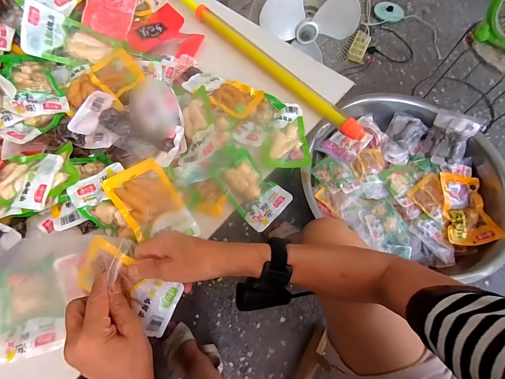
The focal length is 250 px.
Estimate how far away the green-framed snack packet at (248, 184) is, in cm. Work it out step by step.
Edge pixels: (226, 149), (285, 208)
Physical size ≈ 13.4 cm
Size in the image = √((285 − 226)² + (208 − 149)²) = 83 px
Distance = focal length × physical size / size in the image = 250 × 13.4 / 83 = 40.4 cm
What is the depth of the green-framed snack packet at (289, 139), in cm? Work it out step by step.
Edge pixels: (286, 103), (286, 168)
Physical size ≈ 11.7 cm
Size in the image = 168 − 103 = 65 px
Distance = focal length × physical size / size in the image = 250 × 11.7 / 65 = 45.0 cm
